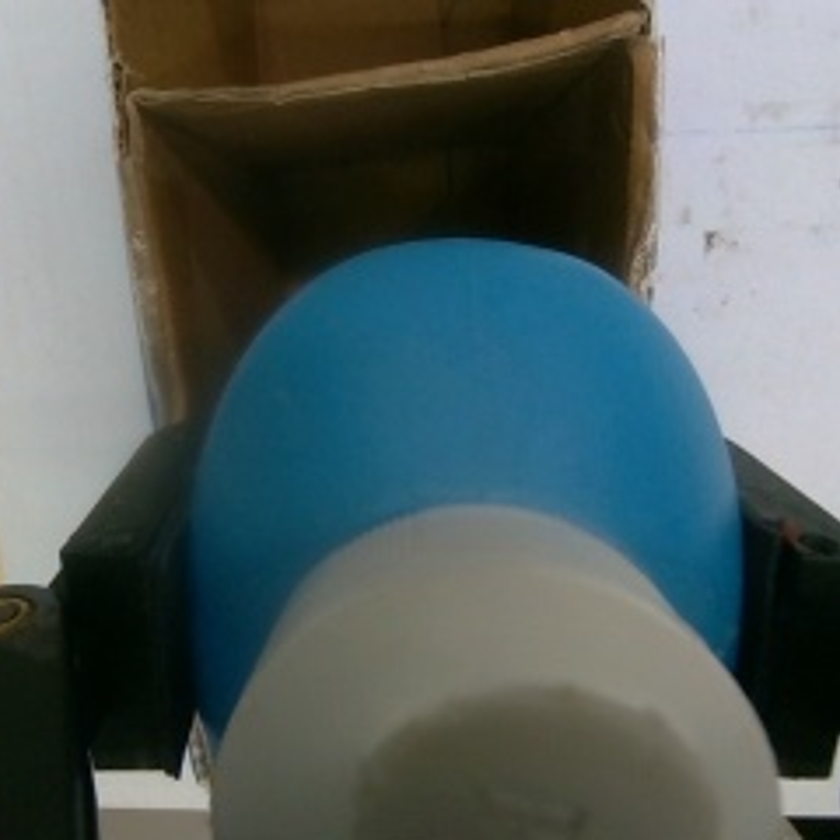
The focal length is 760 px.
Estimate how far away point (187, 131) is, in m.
0.17
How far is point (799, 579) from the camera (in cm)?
7.5
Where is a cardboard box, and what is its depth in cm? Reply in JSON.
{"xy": [250, 92], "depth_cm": 14.3}
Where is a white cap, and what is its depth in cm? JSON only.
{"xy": [488, 694], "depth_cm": 4.9}
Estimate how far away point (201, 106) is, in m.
0.15
